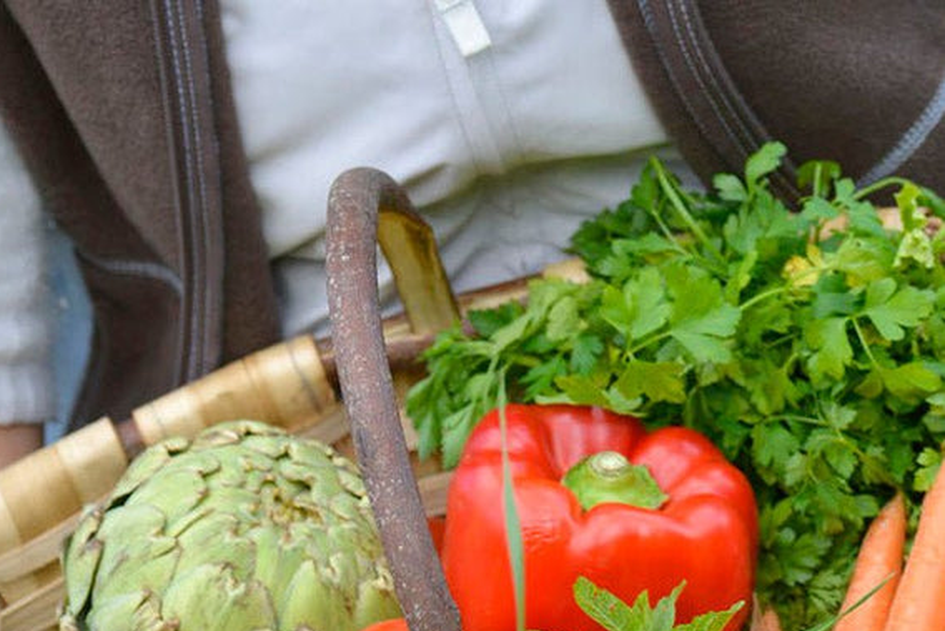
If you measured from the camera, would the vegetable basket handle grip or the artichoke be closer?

the vegetable basket handle grip

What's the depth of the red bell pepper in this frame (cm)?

71.5 cm

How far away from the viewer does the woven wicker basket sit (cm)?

78.7 cm

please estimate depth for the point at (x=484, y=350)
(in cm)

75.7 cm

